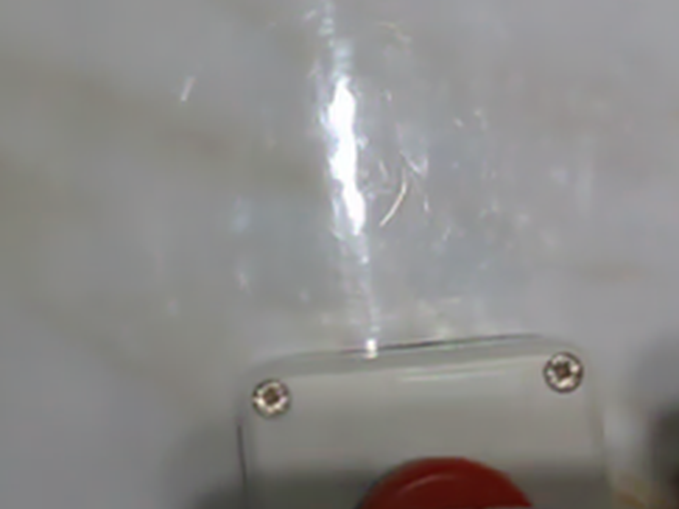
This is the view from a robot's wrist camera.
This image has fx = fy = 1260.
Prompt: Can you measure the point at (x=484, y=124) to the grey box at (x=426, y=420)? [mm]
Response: 100 millimetres

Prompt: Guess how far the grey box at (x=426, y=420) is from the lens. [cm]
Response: 25.0 centimetres

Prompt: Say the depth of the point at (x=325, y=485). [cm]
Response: 24.9 centimetres

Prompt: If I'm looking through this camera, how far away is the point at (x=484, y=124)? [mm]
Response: 323 millimetres

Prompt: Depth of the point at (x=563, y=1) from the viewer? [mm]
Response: 325 millimetres

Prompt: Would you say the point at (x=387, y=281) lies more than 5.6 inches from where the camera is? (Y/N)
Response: Y

